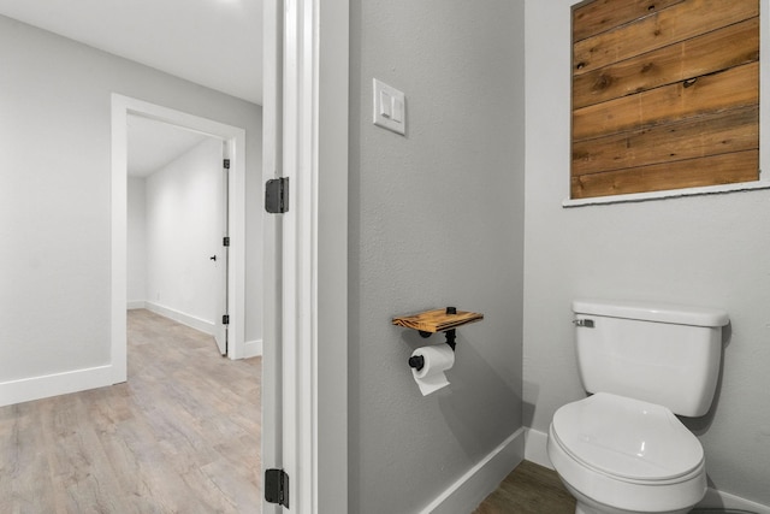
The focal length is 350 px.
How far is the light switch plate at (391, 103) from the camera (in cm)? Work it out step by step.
Endpoints: (373, 78), (404, 135)
Physical span ≈ 17.9 cm
Span in the image = √((404 - 373)² + (135 - 78)²) = 65 px
Distance from the camera = focal length × physical span / span in the image = 350 × 17.9 / 65 = 96.4 cm
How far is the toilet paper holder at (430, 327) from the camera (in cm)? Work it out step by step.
Endpoints: (391, 322), (483, 316)
Physical span ≈ 25.6 cm
Span in the image = √((483 - 391)² + (322 - 316)²) = 92 px
Distance from the camera = focal length × physical span / span in the image = 350 × 25.6 / 92 = 97.4 cm
